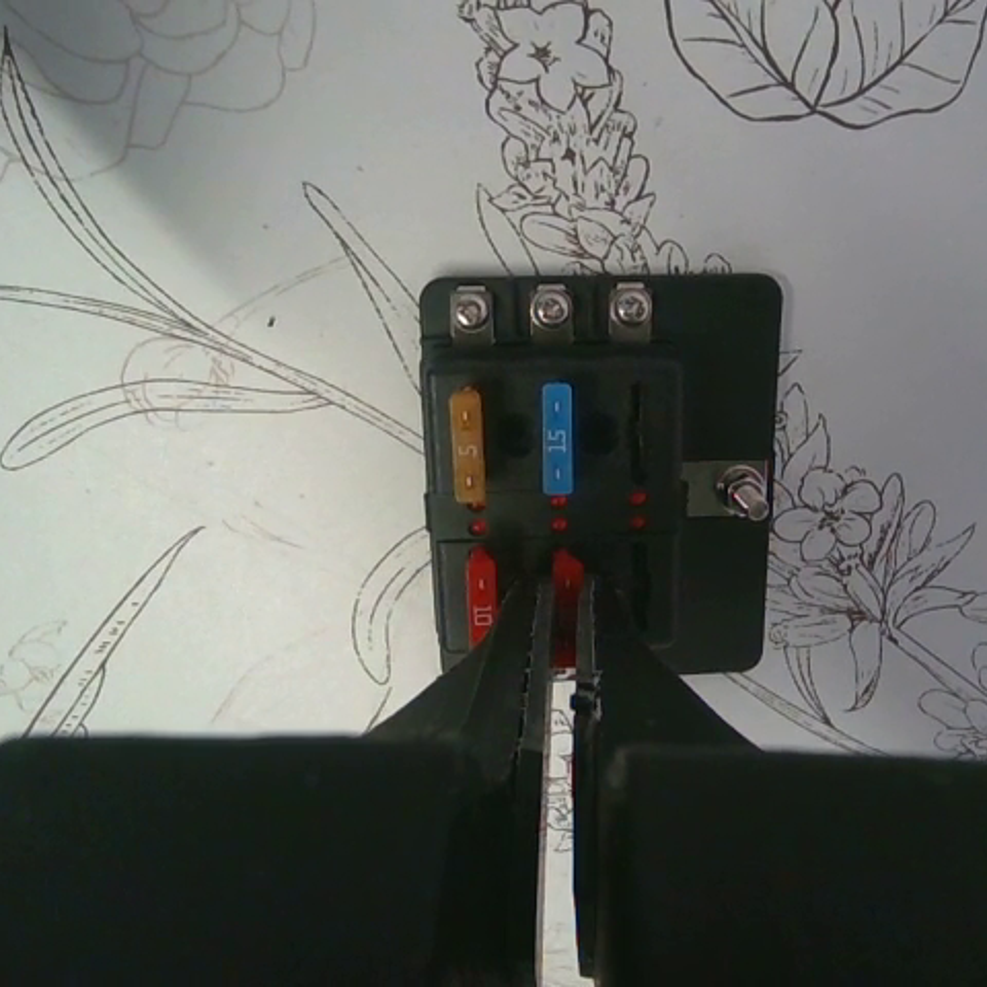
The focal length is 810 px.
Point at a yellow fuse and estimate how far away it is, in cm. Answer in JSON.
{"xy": [465, 401], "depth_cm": 14.1}
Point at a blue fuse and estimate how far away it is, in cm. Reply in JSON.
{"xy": [556, 395], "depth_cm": 14.0}
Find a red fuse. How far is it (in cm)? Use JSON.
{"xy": [482, 591], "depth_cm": 14.7}
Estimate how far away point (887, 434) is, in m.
0.172
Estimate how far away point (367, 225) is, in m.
0.154
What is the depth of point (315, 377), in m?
0.161
